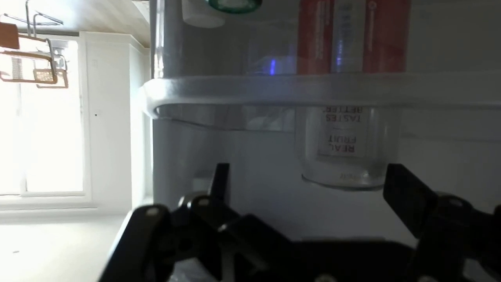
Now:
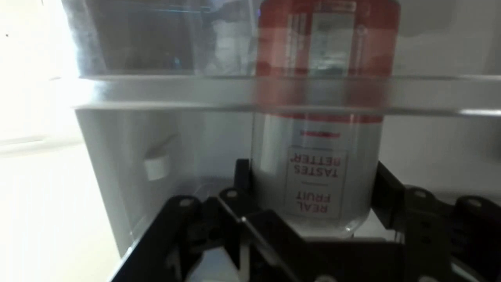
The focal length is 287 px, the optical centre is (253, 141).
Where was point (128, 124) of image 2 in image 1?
[186, 141]
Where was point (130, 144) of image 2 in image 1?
[184, 159]
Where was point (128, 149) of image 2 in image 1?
[182, 162]
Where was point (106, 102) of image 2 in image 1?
[178, 97]
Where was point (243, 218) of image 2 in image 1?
on the gripper
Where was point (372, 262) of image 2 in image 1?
on the gripper
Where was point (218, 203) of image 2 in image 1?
on the gripper
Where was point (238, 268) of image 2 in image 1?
on the gripper
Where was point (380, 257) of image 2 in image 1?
on the gripper
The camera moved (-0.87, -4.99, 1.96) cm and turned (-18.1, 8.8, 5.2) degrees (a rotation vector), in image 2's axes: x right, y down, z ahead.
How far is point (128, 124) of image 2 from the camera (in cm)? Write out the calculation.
Match in image 1: (186, 141)
Lens distortion: small
Corrected for the turn = (186, 141) rotated by (18.1, -8.8, -5.2) degrees = (128, 54)
Shift in y = 54 - 124 = -70 px
Pixels from centre = 54 - 141 = -87 px
Depth = (focal length * move down - pixels from centre * move ahead) / shift = (287 * (-4.99) - (-87) * 1.96) / (-70) = (-1432.13 - (-170.52)) / (-70) = -1261.61 / (-70) = 18.0 cm
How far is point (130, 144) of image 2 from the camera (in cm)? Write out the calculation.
Match in image 1: (184, 159)
Lens distortion: small
Corrected for the turn = (184, 159) rotated by (18.1, -8.8, -5.2) degrees = (130, 74)
Shift in y = 74 - 144 = -70 px
Pixels from centre = 74 - 141 = -67 px
Depth = (focal length * move down - pixels from centre * move ahead) / shift = (287 * (-4.99) - (-67) * 1.96) / (-70) = (-1432.13 - (-131.32)) / (-70) = -1300.81 / (-70) = 18.6 cm
